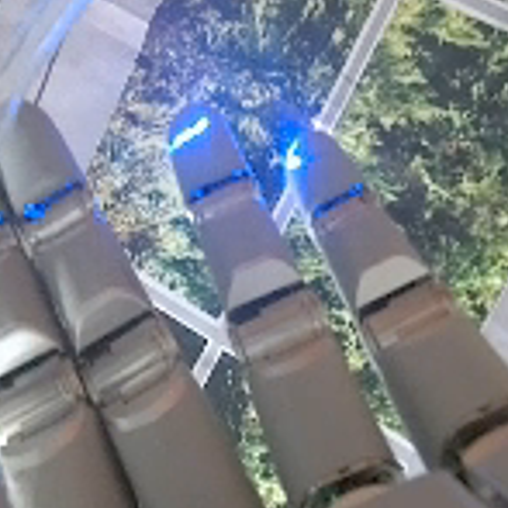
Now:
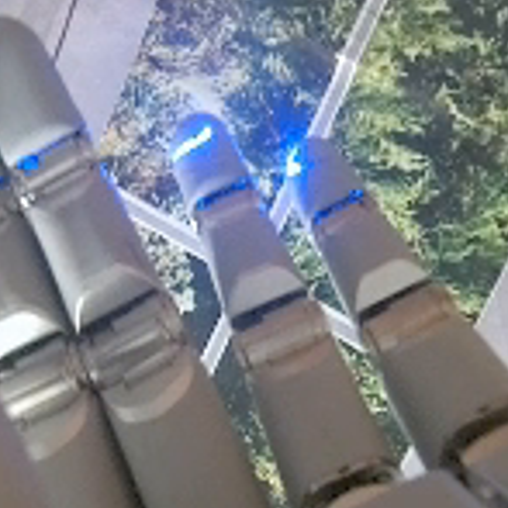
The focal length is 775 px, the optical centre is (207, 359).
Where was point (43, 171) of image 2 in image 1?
moved
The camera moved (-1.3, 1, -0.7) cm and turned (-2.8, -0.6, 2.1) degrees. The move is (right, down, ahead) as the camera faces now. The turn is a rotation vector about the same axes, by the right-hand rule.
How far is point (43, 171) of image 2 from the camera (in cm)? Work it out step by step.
Match in image 1: it moved, so can't triangulate
Estimated depth ≈ 13.8 cm
